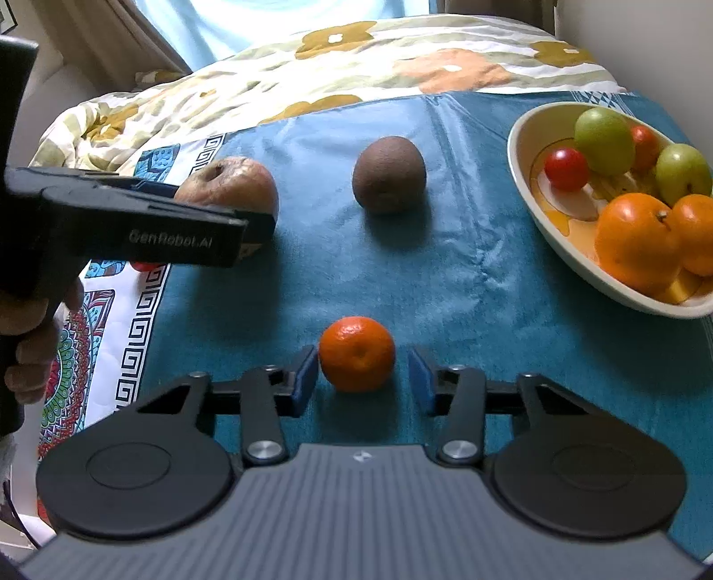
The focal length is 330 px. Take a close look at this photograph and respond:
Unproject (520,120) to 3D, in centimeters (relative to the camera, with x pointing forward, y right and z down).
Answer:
(20.0, 11.4, -11.0)

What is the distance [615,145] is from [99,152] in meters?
1.170

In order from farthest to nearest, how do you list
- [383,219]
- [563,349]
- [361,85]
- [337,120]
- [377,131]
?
[361,85]
[337,120]
[377,131]
[383,219]
[563,349]

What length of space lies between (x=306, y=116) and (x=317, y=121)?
21 millimetres

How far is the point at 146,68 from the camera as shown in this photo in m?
1.130

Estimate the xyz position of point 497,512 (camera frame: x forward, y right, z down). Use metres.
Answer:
(0.039, 0.021, 0.037)

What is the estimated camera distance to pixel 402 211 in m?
0.216

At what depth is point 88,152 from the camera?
0.720 metres

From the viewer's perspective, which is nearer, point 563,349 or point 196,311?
point 563,349

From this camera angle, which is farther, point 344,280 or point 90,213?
point 344,280

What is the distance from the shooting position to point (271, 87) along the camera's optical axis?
79.3cm

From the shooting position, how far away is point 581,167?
17.7 cm

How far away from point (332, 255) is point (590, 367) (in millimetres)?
166

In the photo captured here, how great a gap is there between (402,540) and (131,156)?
1.083 m

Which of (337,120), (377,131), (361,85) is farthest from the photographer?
(361,85)

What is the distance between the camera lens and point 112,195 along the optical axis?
85 millimetres

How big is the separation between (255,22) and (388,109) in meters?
1.346

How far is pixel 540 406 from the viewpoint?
0.229ft

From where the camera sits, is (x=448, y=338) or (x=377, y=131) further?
(x=377, y=131)

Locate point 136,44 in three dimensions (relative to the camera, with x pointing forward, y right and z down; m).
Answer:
(0.989, -1.042, -1.065)

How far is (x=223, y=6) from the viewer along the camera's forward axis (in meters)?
1.004

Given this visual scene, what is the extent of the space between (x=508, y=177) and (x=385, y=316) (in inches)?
5.37

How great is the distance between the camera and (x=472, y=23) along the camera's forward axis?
80.6 cm
